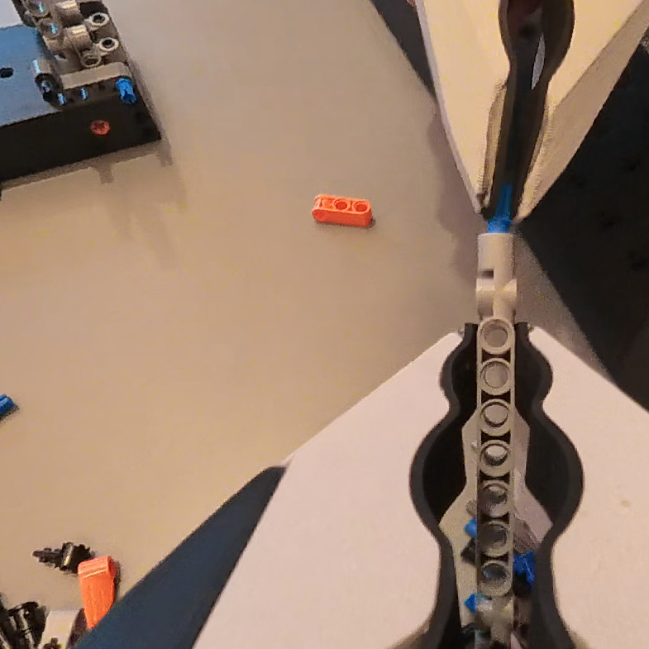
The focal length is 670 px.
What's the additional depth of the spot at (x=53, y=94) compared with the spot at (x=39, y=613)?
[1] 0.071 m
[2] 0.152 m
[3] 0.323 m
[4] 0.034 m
[1]
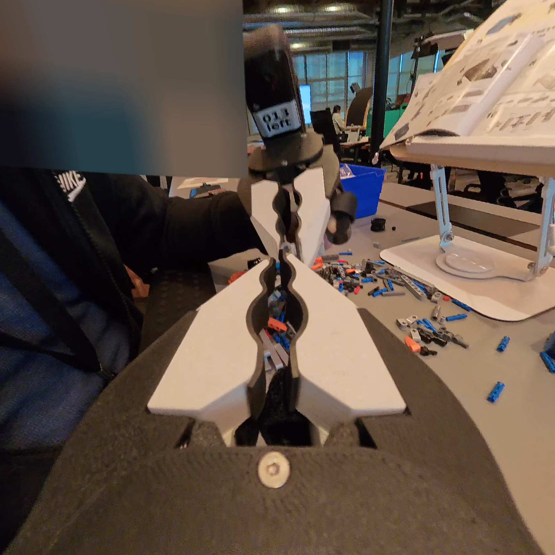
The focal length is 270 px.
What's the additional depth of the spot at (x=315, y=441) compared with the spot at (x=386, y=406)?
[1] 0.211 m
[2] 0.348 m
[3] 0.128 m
[3]
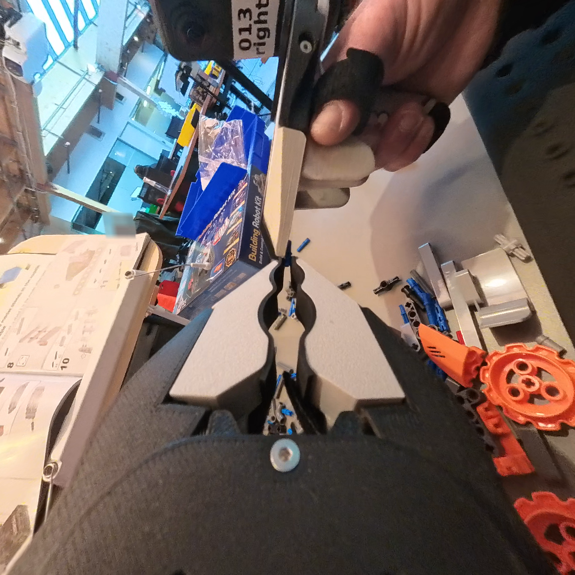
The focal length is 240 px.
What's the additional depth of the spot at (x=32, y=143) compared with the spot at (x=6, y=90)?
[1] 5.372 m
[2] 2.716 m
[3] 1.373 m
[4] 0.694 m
[4]
